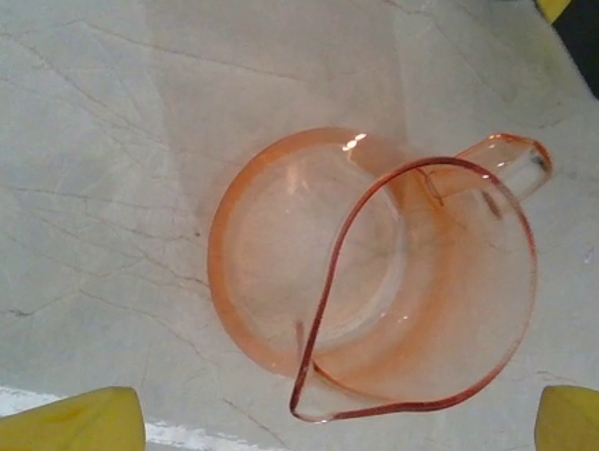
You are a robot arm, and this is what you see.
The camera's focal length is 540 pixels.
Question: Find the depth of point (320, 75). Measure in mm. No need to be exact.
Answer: ~229 mm

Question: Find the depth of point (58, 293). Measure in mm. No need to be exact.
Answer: ~198 mm

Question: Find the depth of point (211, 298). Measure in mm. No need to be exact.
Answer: ~219 mm

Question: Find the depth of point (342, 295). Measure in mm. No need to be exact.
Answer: ~241 mm

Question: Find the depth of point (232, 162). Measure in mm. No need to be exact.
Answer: ~218 mm

